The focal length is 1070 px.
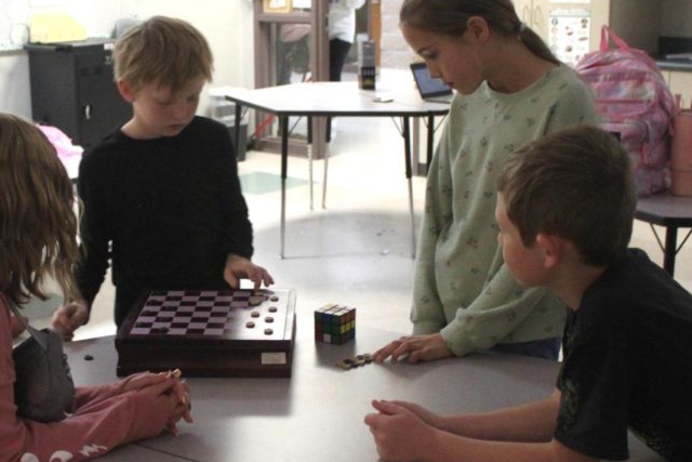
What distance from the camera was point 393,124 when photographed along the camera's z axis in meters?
8.23

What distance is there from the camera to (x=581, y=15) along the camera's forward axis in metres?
6.29

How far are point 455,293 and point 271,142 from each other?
5.84 m

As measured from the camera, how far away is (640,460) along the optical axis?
148cm

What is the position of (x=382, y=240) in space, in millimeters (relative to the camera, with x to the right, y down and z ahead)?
(176, 49, 5385)

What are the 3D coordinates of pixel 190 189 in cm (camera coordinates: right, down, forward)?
(-31, -8, 215)

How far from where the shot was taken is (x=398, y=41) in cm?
1040

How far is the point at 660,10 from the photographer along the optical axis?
6.65 metres

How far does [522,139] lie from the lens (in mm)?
1905

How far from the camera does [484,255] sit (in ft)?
6.53

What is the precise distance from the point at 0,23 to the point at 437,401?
18.1ft

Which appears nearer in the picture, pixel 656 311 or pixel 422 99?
pixel 656 311

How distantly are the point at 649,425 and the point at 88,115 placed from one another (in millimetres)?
5560

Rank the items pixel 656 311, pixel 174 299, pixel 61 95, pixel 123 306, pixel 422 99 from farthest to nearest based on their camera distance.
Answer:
pixel 61 95
pixel 422 99
pixel 123 306
pixel 174 299
pixel 656 311

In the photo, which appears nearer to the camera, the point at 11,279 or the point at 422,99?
the point at 11,279

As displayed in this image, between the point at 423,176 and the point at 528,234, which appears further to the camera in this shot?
the point at 423,176

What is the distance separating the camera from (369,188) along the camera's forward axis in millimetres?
6633

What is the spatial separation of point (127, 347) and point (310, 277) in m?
3.03

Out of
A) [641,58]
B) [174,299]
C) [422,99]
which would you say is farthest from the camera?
[422,99]

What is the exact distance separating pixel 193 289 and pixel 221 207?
0.25 metres

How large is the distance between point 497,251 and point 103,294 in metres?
2.89

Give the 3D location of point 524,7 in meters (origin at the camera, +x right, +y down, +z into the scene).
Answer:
(1.05, -1.33, 6.49)

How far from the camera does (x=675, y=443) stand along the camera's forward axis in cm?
142
